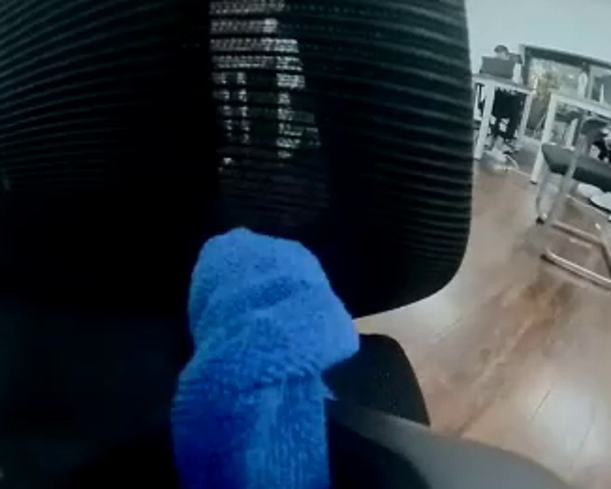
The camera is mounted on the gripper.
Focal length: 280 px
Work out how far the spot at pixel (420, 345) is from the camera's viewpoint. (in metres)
0.796 m
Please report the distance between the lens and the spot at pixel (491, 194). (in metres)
1.806 m
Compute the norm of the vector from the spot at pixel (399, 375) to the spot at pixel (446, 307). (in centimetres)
91.6 cm
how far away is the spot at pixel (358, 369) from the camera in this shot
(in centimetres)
13.8 cm
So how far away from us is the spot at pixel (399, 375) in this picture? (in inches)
5.4 in
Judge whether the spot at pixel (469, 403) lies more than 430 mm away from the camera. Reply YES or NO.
YES
